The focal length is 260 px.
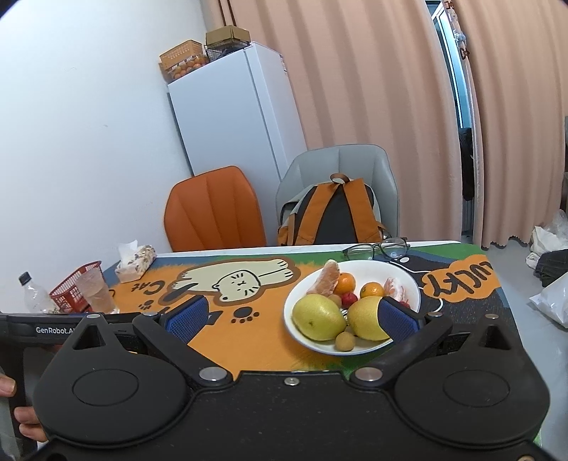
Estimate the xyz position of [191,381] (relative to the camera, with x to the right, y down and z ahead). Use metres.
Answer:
(-0.024, 0.036, 0.054)

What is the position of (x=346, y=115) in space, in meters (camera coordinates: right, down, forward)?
(0.316, -0.692, 1.410)

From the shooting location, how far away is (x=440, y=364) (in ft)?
0.179

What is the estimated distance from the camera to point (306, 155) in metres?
0.999

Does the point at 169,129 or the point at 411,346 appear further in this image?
the point at 169,129

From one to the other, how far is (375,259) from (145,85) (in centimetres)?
129.9

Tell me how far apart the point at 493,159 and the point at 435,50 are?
0.715 meters

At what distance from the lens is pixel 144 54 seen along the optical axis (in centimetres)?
96.7

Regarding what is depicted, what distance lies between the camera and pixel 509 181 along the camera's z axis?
1.197m

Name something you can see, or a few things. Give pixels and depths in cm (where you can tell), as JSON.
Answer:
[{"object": "round white ceramic bowl", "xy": [408, 280], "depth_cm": 37.6}, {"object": "red fruit", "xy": [350, 298]}, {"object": "small brown kiwi", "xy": [345, 341], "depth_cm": 31.3}]

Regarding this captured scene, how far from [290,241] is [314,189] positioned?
0.206m

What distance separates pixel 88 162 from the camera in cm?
78.3

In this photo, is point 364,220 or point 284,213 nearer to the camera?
point 364,220

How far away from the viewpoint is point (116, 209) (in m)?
0.920

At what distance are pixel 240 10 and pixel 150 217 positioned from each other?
141.7 cm

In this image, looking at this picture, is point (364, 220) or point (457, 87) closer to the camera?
point (364, 220)

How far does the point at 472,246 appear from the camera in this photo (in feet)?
1.490

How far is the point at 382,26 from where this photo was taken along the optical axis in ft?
3.531
